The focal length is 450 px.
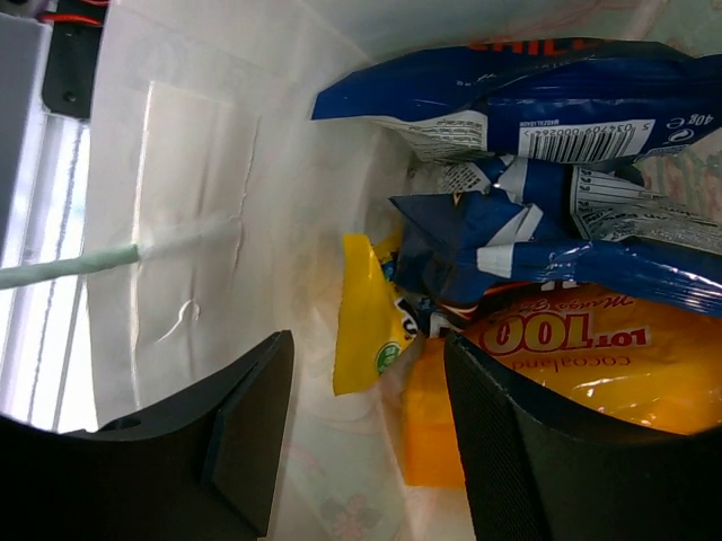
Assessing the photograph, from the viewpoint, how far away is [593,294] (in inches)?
6.91

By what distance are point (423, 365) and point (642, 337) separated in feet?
0.272

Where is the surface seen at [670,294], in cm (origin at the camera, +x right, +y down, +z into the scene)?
(9.1, 0.5, 13.2)

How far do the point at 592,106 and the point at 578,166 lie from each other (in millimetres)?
24

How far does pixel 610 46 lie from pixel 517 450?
0.432 feet

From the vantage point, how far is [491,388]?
0.303 feet

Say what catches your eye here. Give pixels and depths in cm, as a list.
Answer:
- yellow candy pack (367, 321): 17.2 cm

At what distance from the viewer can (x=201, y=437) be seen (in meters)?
0.070

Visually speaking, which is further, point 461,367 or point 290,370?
point 290,370

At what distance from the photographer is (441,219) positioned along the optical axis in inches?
6.61

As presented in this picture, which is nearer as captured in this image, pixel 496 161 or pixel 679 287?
pixel 679 287

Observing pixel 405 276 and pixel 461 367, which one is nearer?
pixel 461 367

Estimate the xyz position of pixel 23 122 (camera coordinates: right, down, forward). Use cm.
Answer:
(-20.3, -9.1, 25.6)

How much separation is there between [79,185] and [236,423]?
0.248 metres

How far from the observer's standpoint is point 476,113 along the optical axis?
0.463 feet

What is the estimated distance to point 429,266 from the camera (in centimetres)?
18.2

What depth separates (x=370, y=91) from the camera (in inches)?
5.98

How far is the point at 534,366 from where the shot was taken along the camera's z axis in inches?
6.61
